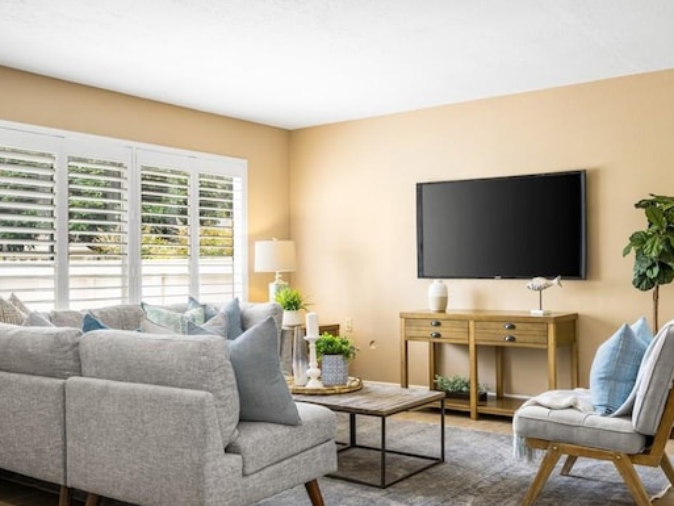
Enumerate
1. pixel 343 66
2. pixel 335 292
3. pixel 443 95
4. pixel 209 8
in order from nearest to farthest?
1. pixel 209 8
2. pixel 343 66
3. pixel 443 95
4. pixel 335 292

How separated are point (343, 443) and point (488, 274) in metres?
2.02

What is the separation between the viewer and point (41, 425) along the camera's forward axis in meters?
3.28

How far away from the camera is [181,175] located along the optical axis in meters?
6.23

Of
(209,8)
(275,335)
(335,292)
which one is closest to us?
(275,335)

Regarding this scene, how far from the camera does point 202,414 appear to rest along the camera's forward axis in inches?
107

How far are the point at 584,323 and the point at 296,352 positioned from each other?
2.47 m

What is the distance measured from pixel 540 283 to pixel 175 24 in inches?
123

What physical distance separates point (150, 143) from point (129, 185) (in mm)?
430

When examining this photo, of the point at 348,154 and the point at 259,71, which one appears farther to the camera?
the point at 348,154

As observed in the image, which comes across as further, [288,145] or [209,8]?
[288,145]

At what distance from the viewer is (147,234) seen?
5.90 meters

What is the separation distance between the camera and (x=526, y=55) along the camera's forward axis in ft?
15.8

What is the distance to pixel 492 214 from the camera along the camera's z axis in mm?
5908

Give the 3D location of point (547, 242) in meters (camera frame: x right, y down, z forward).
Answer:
(1.63, -0.08, 5.63)

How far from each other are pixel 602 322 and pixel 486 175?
1503 mm

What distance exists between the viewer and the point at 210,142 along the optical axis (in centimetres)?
652

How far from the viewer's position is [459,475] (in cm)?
396

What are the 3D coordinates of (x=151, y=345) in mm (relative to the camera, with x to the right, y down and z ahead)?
(-750, 373, 2970)

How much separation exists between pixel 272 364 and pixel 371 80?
3.01 m

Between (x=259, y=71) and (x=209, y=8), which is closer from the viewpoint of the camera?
(x=209, y=8)

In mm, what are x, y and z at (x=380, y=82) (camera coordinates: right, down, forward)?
(323, -1270, 5455)

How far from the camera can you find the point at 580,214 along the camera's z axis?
549 cm
